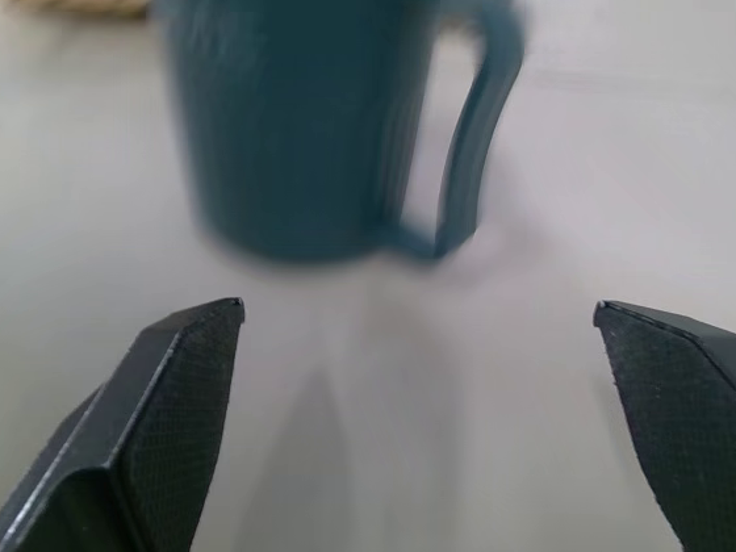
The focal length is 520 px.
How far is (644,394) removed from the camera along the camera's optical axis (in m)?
0.09

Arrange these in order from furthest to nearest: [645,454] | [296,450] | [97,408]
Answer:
[296,450]
[645,454]
[97,408]

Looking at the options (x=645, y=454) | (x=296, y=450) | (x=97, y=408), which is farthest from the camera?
(x=296, y=450)

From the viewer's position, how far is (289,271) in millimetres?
164

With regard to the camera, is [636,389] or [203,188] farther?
[203,188]

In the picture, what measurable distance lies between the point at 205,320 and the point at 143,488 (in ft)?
0.10

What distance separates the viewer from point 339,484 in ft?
0.38

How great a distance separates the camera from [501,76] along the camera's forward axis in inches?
5.22

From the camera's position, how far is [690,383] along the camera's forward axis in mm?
75

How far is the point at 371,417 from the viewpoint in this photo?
12.8cm

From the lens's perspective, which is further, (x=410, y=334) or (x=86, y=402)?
(x=410, y=334)

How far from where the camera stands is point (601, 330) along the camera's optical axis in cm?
10.3

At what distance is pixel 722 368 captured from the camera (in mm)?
71

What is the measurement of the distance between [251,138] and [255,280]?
0.152ft

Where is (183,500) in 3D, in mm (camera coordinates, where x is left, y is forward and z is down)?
(25, 69, 31)

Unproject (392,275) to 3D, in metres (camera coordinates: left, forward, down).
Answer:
(-0.008, 0.165, 0.000)

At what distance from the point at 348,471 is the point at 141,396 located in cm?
6.6

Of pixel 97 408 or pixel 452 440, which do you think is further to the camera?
pixel 452 440

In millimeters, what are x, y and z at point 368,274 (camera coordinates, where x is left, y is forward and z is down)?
(0, 165, -1)

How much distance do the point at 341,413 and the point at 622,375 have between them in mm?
64

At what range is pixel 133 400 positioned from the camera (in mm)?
62

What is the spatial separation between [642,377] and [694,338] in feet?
0.04
